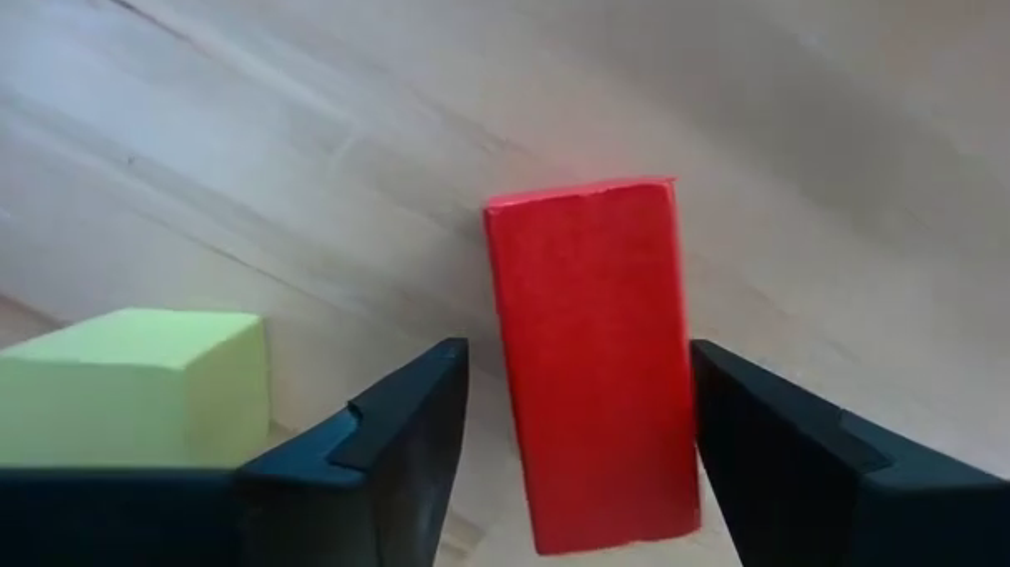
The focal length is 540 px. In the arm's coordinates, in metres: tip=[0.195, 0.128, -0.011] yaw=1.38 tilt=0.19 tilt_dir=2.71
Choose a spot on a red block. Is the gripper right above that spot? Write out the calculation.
Red block: at (591, 386)
Going straight down, the gripper lands at: (585, 366)
Offset right in the image ≈ -0.002 m
Offset up in the image ≈ 0.005 m (as if seen from straight overhead; perspective puts the point's pixel below the landing spot)
Image right, in the arm's axes = (cos(yaw), sin(yaw)) = (cos(1.38), sin(1.38)) = (0.190, 0.982)
Image up, in the arm's axes = (-sin(yaw), cos(yaw)) = (-0.982, 0.190)
Move = offset right · image right + offset up · image up = -0.002 · (0.190, 0.982) + 0.005 · (-0.982, 0.190) = (-0.005, -0.001) m
Target = tip + move = (0.195, 0.128) + (-0.005, -0.001) = (0.190, 0.127) m
Length of the move = √((-0.005)² + (-0.001)²) = 0.005 m
Lined up (within 0.02 m)? 0.005 < 0.02, so yes
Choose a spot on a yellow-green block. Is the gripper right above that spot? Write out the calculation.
Yellow-green block: at (135, 386)
Going straight down, the gripper lands at: (585, 366)
Offset right in the image ≈ -0.074 m
Offset up in the image ≈ 0.006 m (as if seen from straight overhead; perspective puts the point's pixel below the landing spot)
Image right, in the arm's axes = (cos(yaw), sin(yaw)) = (cos(1.38), sin(1.38)) = (0.190, 0.982)
Image up, in the arm's axes = (-sin(yaw), cos(yaw)) = (-0.982, 0.190)
Move = offset right · image right + offset up · image up = -0.074 · (0.190, 0.982) + 0.006 · (-0.982, 0.190) = (-0.020, -0.072) m
Target = tip + move = (0.195, 0.128) + (-0.020, -0.072) = (0.175, 0.056) m
Length of the move = √((-0.020)² + (-0.072)²) = 0.075 m
Lined up (within 0.02 m)? 0.075 ≥ 0.02, so no
